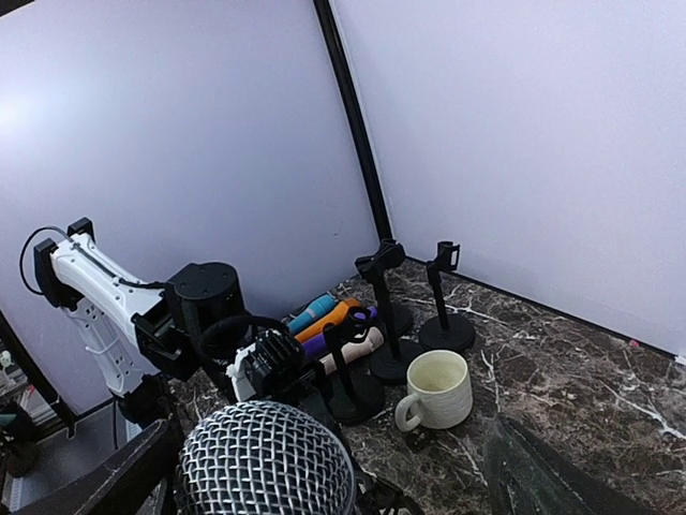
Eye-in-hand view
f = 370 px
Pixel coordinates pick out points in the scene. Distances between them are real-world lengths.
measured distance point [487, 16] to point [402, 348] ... 62.9 centimeters
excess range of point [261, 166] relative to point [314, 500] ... 77.9 centimeters
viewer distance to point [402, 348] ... 67.8 centimeters
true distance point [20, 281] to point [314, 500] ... 86.7 centimeters
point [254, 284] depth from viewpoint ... 92.0 centimeters
